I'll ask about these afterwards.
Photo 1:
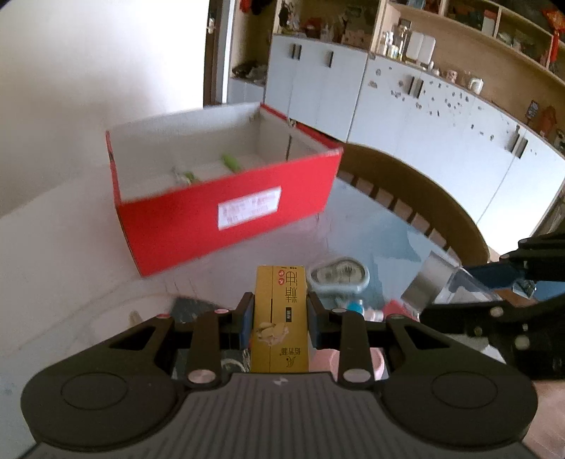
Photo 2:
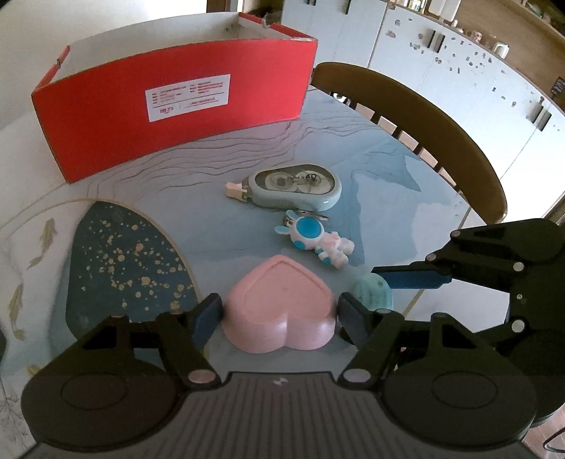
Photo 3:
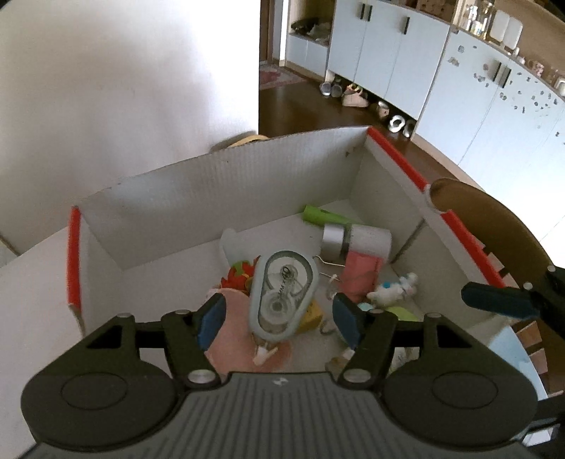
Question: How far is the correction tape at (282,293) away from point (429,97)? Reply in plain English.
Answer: In the real scene, the correction tape at (282,293) and point (429,97) are separated by 1862 mm, point to point.

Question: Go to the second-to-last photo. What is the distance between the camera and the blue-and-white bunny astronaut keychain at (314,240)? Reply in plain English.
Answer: The blue-and-white bunny astronaut keychain at (314,240) appears at a camera distance of 187 mm.

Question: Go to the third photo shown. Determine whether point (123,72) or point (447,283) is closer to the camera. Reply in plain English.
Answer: In the depth comparison of point (123,72) and point (447,283), the closer one is point (447,283).

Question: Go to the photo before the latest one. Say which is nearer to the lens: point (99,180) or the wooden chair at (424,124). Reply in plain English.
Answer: Comparing how far point (99,180) and the wooden chair at (424,124) are from the camera, the nearer is point (99,180).

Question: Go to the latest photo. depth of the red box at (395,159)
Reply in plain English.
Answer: The red box at (395,159) is at a depth of 218 mm.

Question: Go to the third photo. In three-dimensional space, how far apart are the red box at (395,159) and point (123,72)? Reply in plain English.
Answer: Measured point to point, the red box at (395,159) and point (123,72) are 871 mm apart.

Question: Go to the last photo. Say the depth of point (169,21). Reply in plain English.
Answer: Point (169,21) is at a depth of 581 mm.

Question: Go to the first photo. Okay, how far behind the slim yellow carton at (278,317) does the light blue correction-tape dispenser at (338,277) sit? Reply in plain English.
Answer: The light blue correction-tape dispenser at (338,277) is farther from the camera than the slim yellow carton at (278,317) by 164 mm.

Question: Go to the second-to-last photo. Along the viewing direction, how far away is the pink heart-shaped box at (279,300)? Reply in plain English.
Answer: The pink heart-shaped box at (279,300) has a depth from the camera of 149 mm.

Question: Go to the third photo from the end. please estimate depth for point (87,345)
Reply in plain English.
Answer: The camera depth at point (87,345) is 201 mm.

